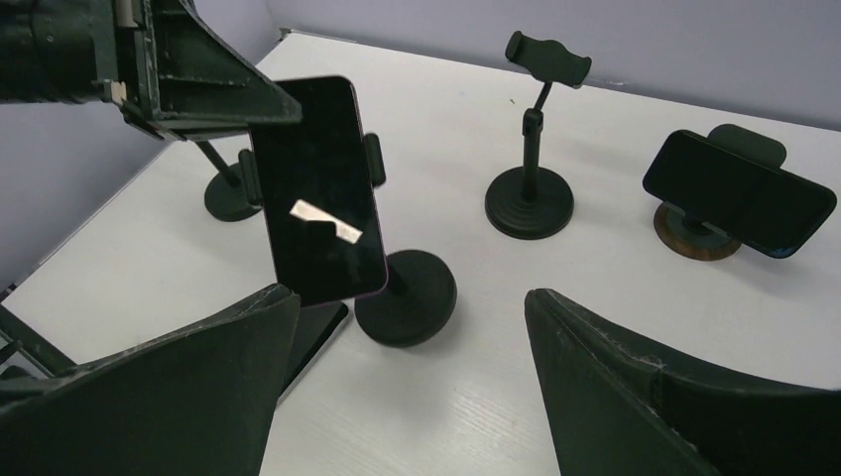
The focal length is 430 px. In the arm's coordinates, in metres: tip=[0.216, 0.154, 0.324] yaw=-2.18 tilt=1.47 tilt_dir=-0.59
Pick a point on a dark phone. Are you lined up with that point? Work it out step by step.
Dark phone: pixel (769, 207)
Where the gripper would land if it went straight down: (471, 439)
Offset right in the image ≈ 0.295 m
Offset up in the image ≈ 0.178 m
Image right, in the arm's axes = (cos(yaw), sin(yaw)) = (cos(-2.18), sin(-2.18)) = (-0.572, -0.820)
Image up, in the arm's axes = (-sin(yaw), cos(yaw)) = (0.820, -0.572)
Move = offset right × image right + offset up × image up = 0.295 × (-0.572, -0.820) + 0.178 × (0.820, -0.572) = (-0.023, -0.344) m
New position = tip + move = (0.216, 0.154) + (-0.023, -0.344) = (0.193, -0.190) m
Distance to move = √((-0.023)² + (-0.344)²) = 0.345 m
Lined up (within 0.02 m)? 0.345 ≥ 0.02, so no
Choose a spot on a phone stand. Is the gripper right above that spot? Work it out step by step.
Phone stand: pixel (530, 202)
Where the gripper would land if it went straight down: (471, 439)
Offset right in the image ≈ 0.092 m
Offset up in the image ≈ 0.273 m
Image right, in the arm's axes = (cos(yaw), sin(yaw)) = (cos(-2.18), sin(-2.18)) = (-0.572, -0.820)
Image up, in the arm's axes = (-sin(yaw), cos(yaw)) = (0.820, -0.572)
Move = offset right × image right + offset up × image up = 0.092 × (-0.572, -0.820) + 0.273 × (0.820, -0.572) = (0.171, -0.232) m
New position = tip + move = (0.216, 0.154) + (0.171, -0.232) = (0.387, -0.078) m
Distance to move = √(0.171² + (-0.232)²) = 0.288 m
Lined up (within 0.02 m)? 0.288 ≥ 0.02, so no
